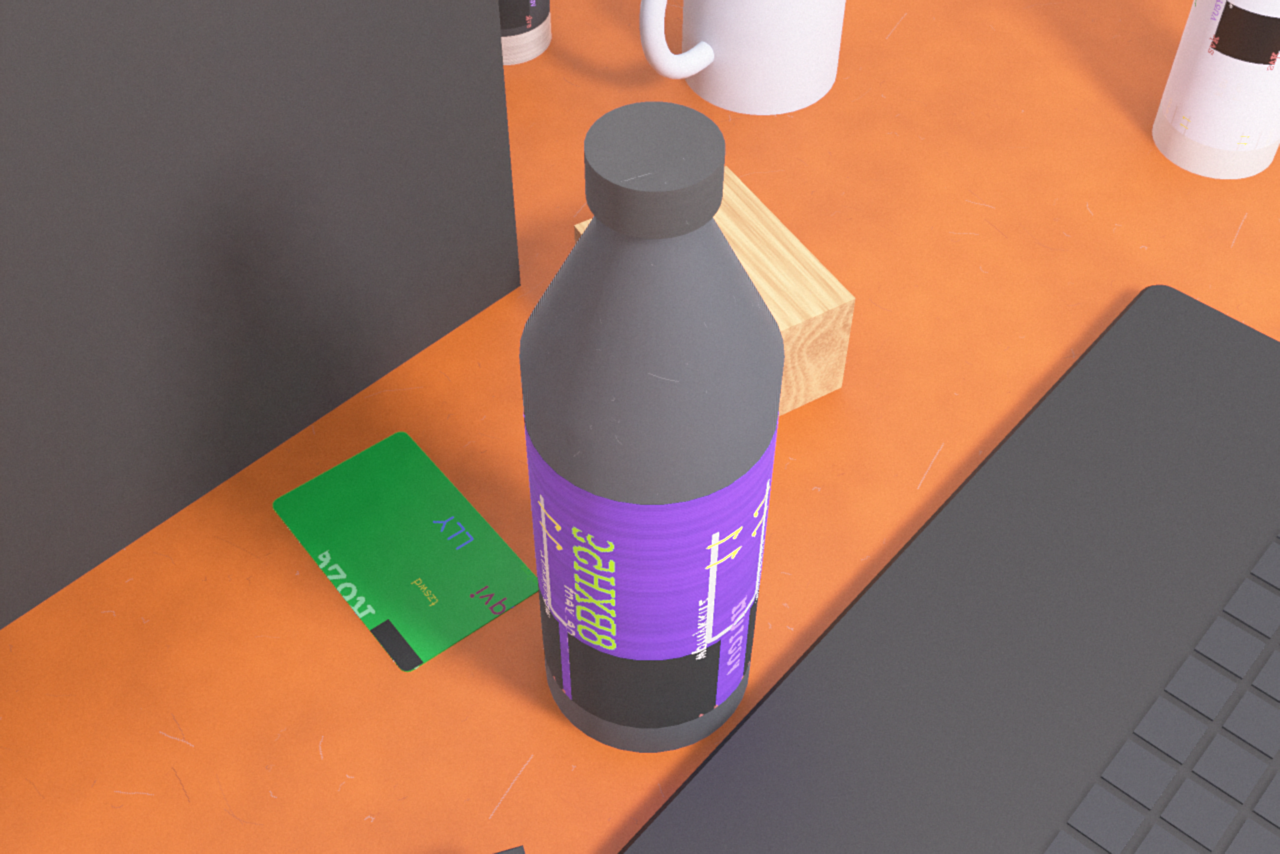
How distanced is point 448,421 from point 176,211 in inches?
5.31

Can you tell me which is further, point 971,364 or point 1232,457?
point 971,364

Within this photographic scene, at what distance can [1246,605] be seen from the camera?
47.2 cm

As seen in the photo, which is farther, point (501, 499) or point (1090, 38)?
point (1090, 38)

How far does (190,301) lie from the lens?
0.46 m

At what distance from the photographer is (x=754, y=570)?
1.344ft

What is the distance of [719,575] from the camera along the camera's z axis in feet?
1.28

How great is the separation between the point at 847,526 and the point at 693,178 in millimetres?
223

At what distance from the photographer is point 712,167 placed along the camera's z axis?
1.025 ft

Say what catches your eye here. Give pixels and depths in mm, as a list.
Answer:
- card [405, 550]: 499 mm

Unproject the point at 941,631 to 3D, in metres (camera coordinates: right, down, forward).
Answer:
(0.094, 0.064, 0.466)

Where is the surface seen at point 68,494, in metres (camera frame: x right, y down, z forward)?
(-0.178, 0.021, 0.468)

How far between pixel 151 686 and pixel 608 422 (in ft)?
0.68

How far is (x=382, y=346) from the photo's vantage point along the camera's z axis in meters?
0.54

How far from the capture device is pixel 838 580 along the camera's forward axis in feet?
1.62

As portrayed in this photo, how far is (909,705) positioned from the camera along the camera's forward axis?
1.474 ft

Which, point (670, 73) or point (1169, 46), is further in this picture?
point (1169, 46)

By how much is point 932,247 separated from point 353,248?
0.23 metres
